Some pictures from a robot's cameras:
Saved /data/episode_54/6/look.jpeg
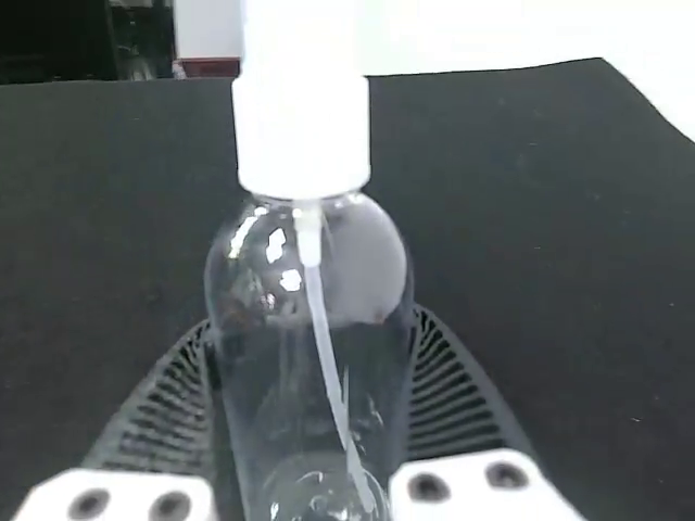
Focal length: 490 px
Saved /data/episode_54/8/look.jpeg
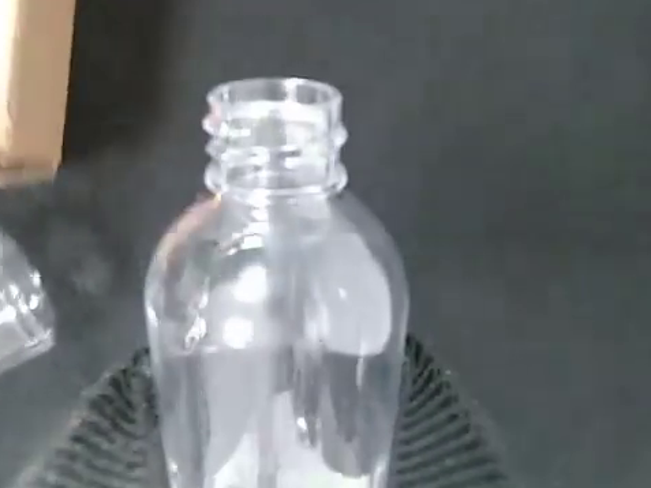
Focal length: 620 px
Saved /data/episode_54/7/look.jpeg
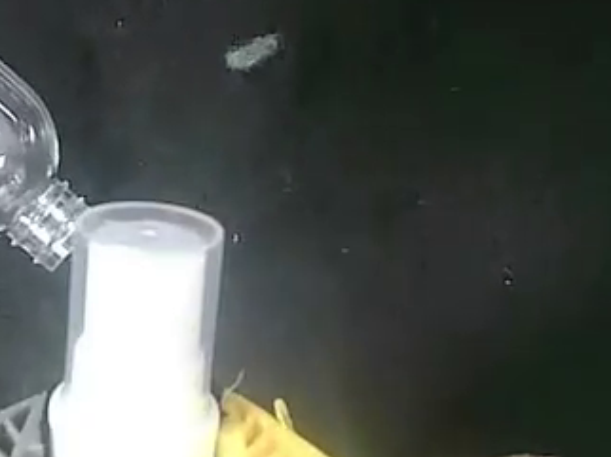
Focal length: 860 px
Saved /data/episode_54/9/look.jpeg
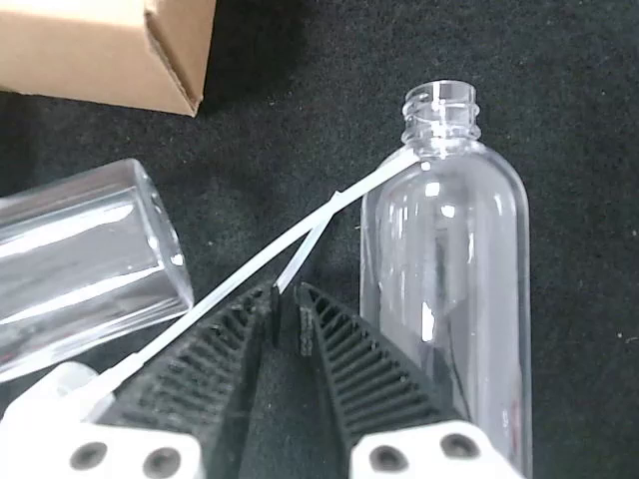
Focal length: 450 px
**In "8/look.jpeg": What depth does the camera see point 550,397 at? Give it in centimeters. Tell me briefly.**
22.6 centimetres or so.

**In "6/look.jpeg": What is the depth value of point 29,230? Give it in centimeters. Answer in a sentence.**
I'd say 23.2 centimetres.

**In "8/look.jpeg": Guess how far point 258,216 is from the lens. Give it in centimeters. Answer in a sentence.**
I'd say 10.0 centimetres.

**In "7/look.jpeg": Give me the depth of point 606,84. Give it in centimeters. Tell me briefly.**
Depth: 22.2 centimetres.

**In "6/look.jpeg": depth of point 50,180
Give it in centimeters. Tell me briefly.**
Roughly 25.6 centimetres from the viewpoint.

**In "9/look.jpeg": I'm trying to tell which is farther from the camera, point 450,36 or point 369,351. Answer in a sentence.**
That would be point 450,36.

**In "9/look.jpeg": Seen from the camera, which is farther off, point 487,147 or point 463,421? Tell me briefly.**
Point 487,147.

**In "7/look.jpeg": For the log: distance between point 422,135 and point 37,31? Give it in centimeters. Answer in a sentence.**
I'd say 10.0 centimetres.

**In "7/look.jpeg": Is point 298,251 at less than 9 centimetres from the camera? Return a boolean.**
false

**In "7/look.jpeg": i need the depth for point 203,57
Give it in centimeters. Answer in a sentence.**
It's roughly 21.8 centimetres from the lens.

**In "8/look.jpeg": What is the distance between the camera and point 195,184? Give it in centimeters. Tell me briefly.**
20.0 centimetres.

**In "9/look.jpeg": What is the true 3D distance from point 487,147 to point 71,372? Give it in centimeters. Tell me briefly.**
Straight line: 15.1 centimetres.

